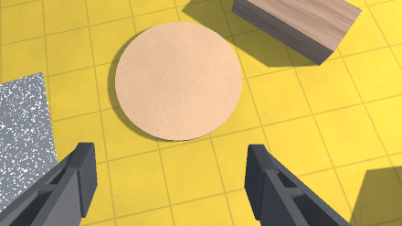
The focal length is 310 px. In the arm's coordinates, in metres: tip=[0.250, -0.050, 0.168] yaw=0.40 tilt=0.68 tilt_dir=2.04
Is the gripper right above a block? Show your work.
Block: pixel (294, 11)
Where the gripper would land, going straight down: (178, 178)
Gap right in the picture: about 0.085 m
Gap up in the picture: about 0.116 m
Picture right, in the arm's axes = (cos(yaw), sin(yaw)) = (cos(0.40), sin(0.40)) = (0.921, 0.389)
Picture up, in the arm's axes = (-sin(yaw), cos(yaw)) = (-0.389, 0.921)
Move = gap right * picture right + gap up * picture up = 0.085 * (0.921, 0.389) + 0.116 * (-0.389, 0.921) = (0.033, 0.140) m
Target = tip + move = (0.250, -0.050) + (0.033, 0.140) = (0.283, 0.090) m
Distance to move = sqrt(0.033^2 + 0.140^2) = 0.144 m
Lined up (within 0.02 m)? 0.144 >= 0.02, so no
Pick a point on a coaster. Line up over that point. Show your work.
Coaster: pixel (178, 81)
Where the gripper would land, going straight down: (178, 178)
Gap right in the picture: about 0.000 m
Gap up in the picture: about 0.069 m
Picture right, in the arm's axes = (cos(yaw), sin(yaw)) = (cos(0.40), sin(0.40)) = (0.921, 0.389)
Picture up, in the arm's axes = (-sin(yaw), cos(yaw)) = (-0.389, 0.921)
Move = gap right * picture right + gap up * picture up = 0.000 * (0.921, 0.389) + 0.069 * (-0.389, 0.921) = (-0.027, 0.064) m
Target = tip + move = (0.250, -0.050) + (-0.027, 0.064) = (0.223, 0.014) m
Distance to move = sqrt((-0.027)^2 + 0.064^2) = 0.069 m
Lined up to begin with (within 0.02 m)? 0.069 >= 0.02, so no
